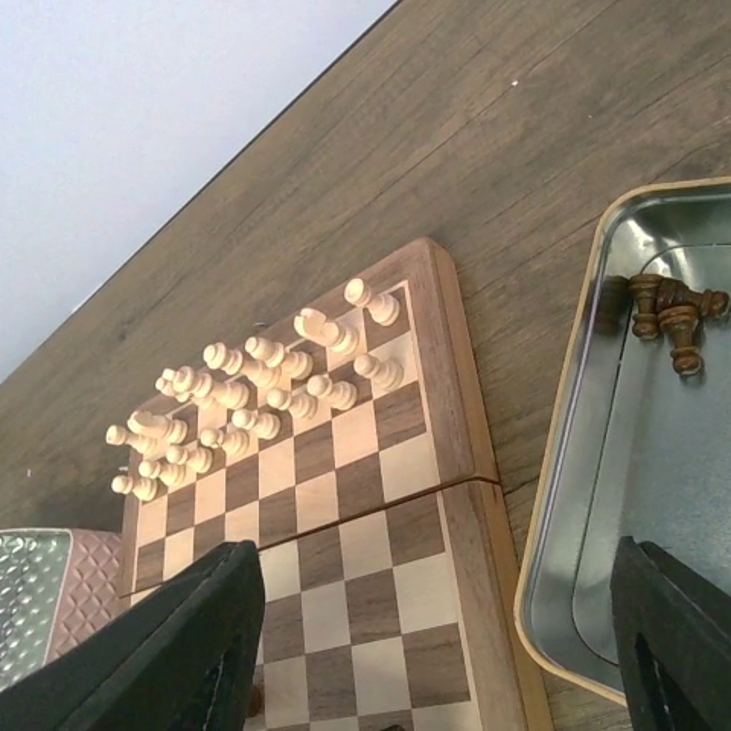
the gold-rimmed tin seen at (552, 579) left or right of hand = right
